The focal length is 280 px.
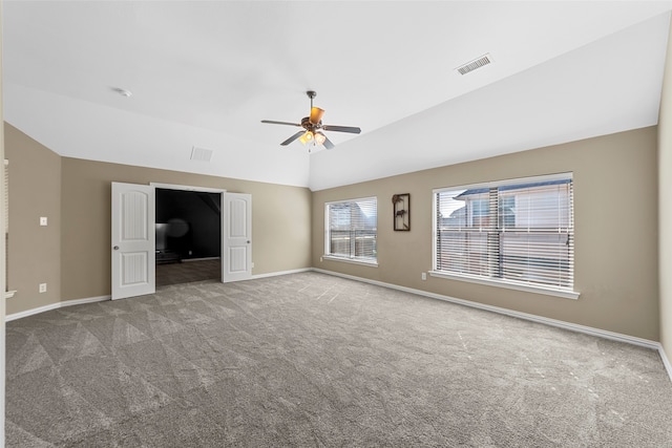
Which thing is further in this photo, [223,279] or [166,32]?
[223,279]

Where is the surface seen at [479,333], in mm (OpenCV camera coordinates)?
(1764, 1344, 3479)

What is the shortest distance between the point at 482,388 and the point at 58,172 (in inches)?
253

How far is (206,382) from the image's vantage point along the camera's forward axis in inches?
95.5

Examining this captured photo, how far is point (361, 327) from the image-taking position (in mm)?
3637

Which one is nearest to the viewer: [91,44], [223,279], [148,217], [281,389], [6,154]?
[281,389]

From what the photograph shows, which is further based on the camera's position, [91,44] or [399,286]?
[399,286]

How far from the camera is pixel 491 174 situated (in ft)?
14.1

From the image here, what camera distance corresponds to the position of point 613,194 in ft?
10.8

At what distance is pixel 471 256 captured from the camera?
4.70 m

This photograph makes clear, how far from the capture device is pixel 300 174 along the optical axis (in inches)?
286

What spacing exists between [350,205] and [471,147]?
129 inches

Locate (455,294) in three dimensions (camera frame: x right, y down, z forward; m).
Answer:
(2.01, 1.19, 4.77)

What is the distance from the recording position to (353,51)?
2910 mm

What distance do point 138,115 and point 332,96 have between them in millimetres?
3145

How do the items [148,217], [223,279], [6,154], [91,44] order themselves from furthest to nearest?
[223,279]
[148,217]
[6,154]
[91,44]

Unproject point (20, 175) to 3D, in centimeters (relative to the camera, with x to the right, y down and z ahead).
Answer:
(-439, -67, 393)

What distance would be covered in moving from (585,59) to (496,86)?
0.83 metres

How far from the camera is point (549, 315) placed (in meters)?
3.74

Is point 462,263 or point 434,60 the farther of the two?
point 462,263

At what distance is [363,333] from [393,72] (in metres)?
3.12

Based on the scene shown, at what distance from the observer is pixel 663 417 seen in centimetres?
204

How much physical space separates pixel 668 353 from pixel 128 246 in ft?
23.8
